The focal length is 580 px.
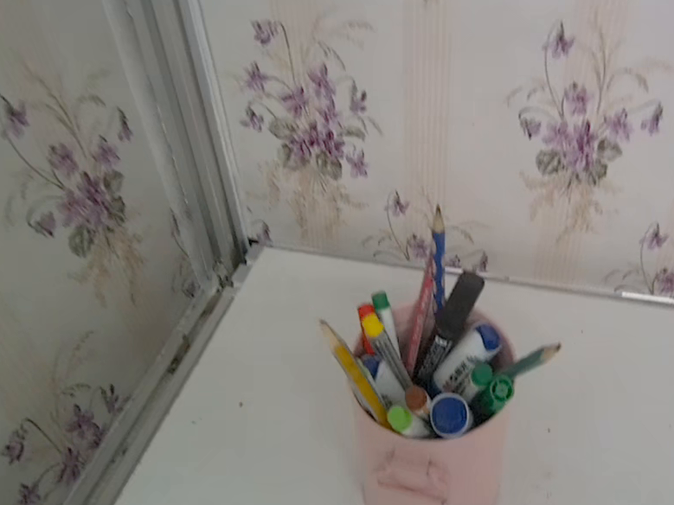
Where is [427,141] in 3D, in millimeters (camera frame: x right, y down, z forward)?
(82, -90, 504)

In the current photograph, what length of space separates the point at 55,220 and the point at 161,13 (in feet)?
0.53

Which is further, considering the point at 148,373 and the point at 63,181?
the point at 148,373

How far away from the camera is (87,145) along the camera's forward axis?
0.47 meters

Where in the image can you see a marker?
(461, 361)

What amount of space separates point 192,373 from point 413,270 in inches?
8.24

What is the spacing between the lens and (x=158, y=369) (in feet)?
1.79

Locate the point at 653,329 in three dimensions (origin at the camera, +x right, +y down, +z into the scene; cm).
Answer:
(27.4, 6.3, 45.7)

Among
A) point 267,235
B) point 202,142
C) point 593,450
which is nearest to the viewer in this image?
point 593,450

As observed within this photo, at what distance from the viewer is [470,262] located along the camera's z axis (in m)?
0.56

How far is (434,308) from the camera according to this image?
13.53 inches

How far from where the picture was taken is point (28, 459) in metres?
0.45

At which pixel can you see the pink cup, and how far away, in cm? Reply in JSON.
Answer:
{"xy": [435, 501], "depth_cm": 31.3}

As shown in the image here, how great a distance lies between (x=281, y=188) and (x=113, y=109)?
15.2cm

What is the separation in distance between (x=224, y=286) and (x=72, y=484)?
19.1cm

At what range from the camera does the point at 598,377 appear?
0.43 metres

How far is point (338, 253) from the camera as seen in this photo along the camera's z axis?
604mm

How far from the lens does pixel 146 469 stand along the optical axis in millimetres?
429
